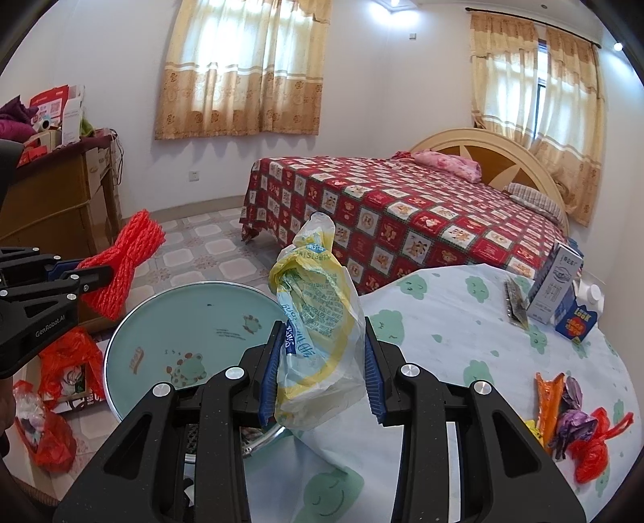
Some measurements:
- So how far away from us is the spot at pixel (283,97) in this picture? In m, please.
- approximately 1.85 m
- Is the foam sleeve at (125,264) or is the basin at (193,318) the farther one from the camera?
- the basin
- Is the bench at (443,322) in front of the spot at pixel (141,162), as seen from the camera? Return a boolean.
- true
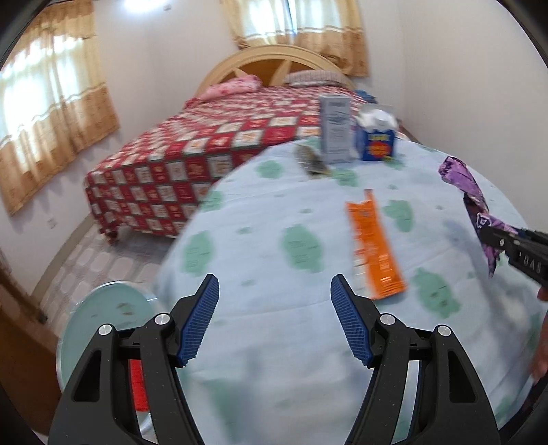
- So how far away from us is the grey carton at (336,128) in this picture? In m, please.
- approximately 0.34 m
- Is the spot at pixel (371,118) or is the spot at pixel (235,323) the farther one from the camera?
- the spot at pixel (371,118)
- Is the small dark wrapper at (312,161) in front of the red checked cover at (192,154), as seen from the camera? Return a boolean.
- true
